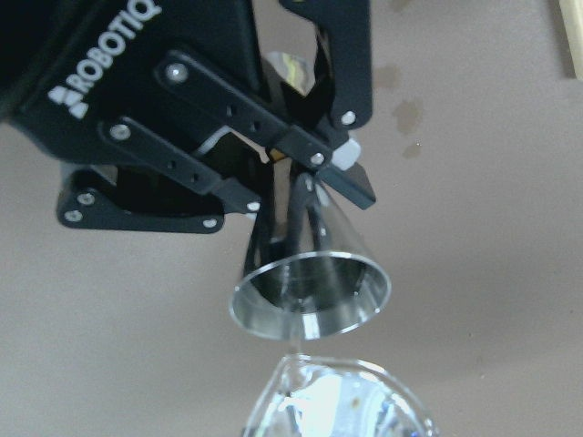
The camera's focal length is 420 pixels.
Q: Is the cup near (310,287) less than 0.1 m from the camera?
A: No
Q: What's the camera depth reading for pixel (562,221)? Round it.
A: 0.35 m, roughly.
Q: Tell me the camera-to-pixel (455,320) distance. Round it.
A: 0.42 m.
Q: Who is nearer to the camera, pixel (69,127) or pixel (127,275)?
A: Pixel (69,127), it seems.
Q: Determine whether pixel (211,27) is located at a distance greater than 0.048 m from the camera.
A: Yes
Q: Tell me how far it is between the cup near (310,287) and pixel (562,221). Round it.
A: Around 0.31 m.
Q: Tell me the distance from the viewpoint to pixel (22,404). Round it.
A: Roughly 0.53 m.
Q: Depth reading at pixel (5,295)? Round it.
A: Roughly 0.43 m.
